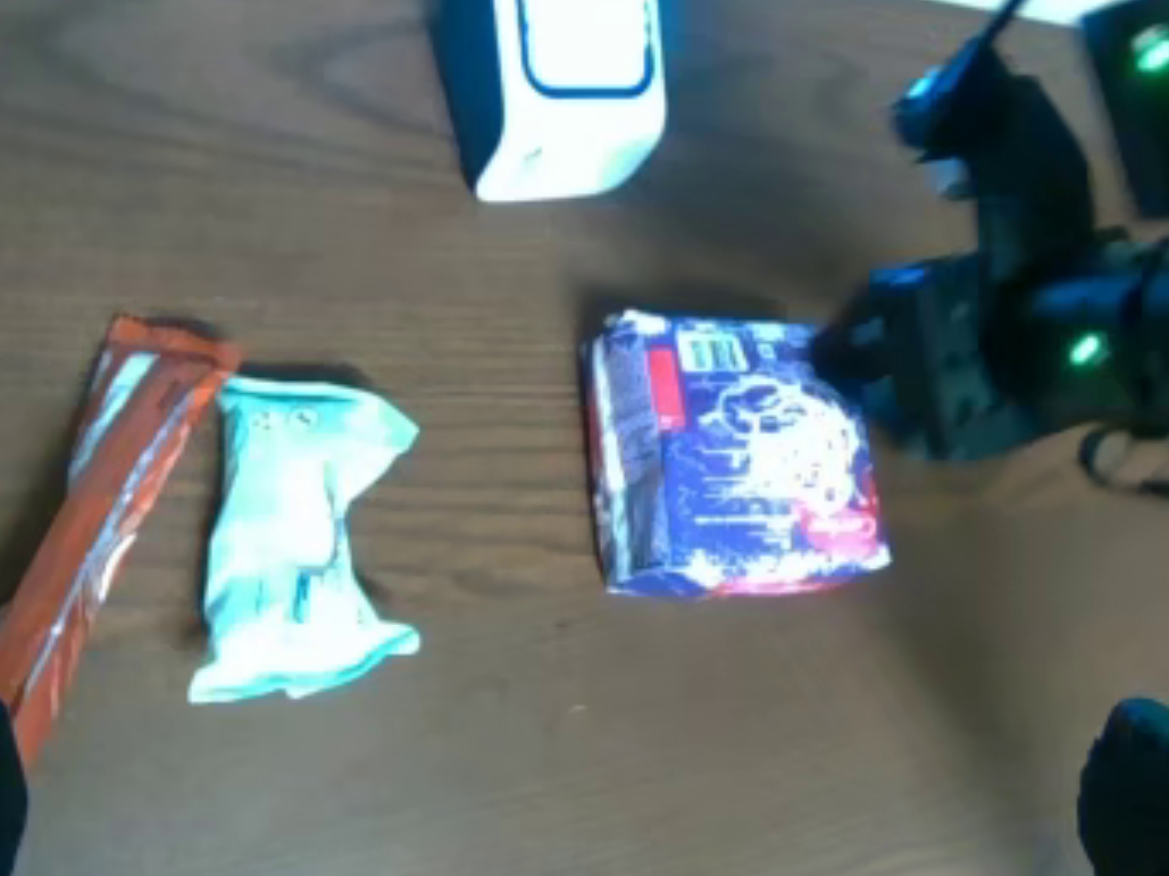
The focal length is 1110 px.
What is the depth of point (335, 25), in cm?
52.1
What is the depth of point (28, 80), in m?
0.443
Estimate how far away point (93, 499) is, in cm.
38.6
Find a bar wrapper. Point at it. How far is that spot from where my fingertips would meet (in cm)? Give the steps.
Where the fingertips would meet: at (539, 758), depth ~ 9.5 cm
Bar wrapper: at (727, 444), depth ~ 47.7 cm
Ahead = object depth - fingertip depth = 47.7 - 9.5 = 38.2 cm
Right of the fingertips ~ 7.7 cm
Down from the fingertips ~ 0.0 cm
Distance = sqrt(ahead**2 + right**2 + down**2) = sqrt(38.2**2 + 7.7**2 + 0.0**2) = 39.0 cm
